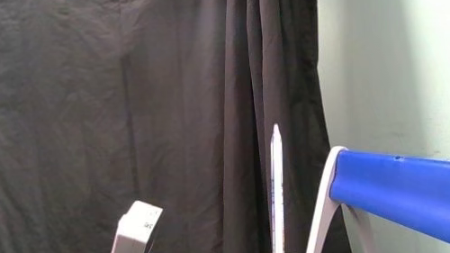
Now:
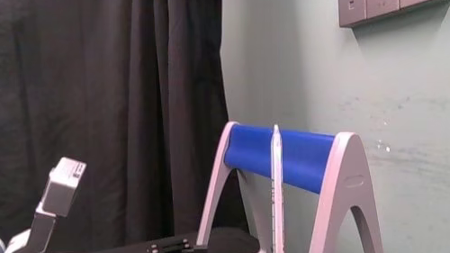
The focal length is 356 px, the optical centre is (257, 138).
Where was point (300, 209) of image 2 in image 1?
[418, 246]
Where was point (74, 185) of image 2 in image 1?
[144, 238]
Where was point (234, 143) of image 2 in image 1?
[342, 173]
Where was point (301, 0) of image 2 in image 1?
[410, 1]
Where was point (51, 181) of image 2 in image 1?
[119, 233]
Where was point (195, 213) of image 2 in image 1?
[295, 247]
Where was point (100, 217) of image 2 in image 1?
[198, 245]
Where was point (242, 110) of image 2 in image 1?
[343, 130]
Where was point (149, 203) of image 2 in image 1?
[246, 232]
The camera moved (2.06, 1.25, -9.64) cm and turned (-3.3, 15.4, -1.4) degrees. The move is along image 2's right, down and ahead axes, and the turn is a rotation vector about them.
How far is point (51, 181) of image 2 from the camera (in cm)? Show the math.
Match in image 1: (119, 233)
Lens distortion: small
Corrected for the turn = (119, 233) rotated by (3.3, -15.4, 1.4) degrees = (-7, 219)
Parallax in x = -7 − 51 = -58 px
Pixels from centre = -7 − 257 = -264 px
Depth = (focal length × move right − pixels from centre × move ahead) / parallax = (356 × 2.06 − (-264) × (-9.64)) / (-58) = (733.36 − 2544.96) / (-58) = -1811.6 / (-58) = 31.2 cm
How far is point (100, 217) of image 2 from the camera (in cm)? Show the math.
Match in image 1: (198, 245)
Lens distortion: small
Corrected for the turn = (198, 245) rotated by (3.3, -15.4, 1.4) degrees = (92, 228)
Parallax in y = 228 − 217 = 11 px
Pixels from centre = 228 − 138 = 90 px
Depth = (focal length × move down − pixels from centre × move ahead) / parallax = (356 × 1.25 − 90 × (-9.64)) / 11 = (445 − (-867.6)) / 11 = 1312.6 / 11 = 119.3 cm
